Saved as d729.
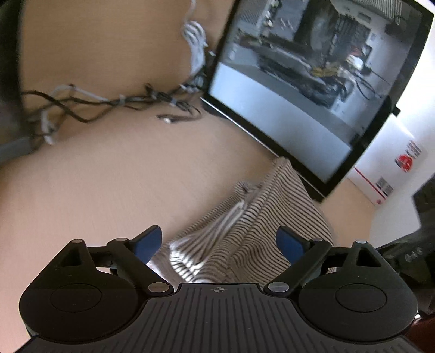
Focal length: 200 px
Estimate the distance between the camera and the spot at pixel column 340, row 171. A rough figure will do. 0.28 m
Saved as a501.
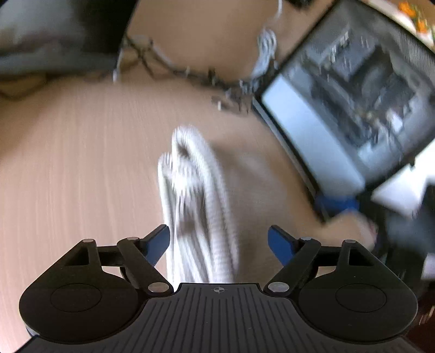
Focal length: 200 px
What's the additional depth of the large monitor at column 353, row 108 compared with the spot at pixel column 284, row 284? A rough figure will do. 0.23 m
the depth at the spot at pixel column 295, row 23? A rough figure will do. 0.37 m
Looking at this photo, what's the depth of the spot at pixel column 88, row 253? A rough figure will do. 0.07 m
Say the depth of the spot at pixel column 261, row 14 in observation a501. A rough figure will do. 0.34 m
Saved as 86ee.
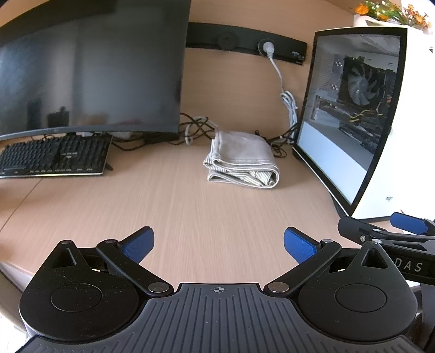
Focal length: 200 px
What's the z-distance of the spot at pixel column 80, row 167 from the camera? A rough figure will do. 0.40 m
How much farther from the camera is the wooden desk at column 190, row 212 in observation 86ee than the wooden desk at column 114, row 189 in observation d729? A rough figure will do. 0.12 m
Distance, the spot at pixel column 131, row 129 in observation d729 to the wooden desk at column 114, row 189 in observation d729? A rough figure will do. 0.14 m
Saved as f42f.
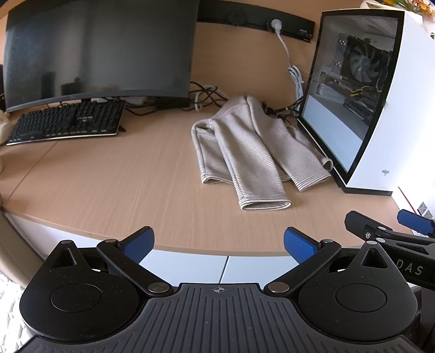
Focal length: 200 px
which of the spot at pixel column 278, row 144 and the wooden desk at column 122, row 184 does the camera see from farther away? the spot at pixel column 278, row 144
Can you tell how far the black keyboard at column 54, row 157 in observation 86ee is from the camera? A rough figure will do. 0.39 m
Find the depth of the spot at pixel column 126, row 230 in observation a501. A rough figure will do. 0.19 m
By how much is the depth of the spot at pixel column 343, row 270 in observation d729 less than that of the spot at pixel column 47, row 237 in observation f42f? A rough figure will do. 0.20 m
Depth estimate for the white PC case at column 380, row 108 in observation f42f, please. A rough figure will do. 0.26 m
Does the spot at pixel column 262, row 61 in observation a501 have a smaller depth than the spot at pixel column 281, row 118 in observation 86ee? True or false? true
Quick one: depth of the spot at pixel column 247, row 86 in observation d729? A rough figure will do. 0.36 m
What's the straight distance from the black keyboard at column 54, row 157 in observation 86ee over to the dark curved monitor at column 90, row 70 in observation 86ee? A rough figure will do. 0.23 m
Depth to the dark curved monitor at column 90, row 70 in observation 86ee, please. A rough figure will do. 0.36 m
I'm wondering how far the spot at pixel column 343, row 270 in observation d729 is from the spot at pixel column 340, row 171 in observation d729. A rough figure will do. 0.27 m
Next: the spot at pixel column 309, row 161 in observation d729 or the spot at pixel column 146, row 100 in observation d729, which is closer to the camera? the spot at pixel column 309, row 161 in observation d729
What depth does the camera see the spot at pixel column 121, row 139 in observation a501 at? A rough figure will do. 0.25 m
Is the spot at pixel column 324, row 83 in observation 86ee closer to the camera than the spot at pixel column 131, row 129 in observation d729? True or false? false
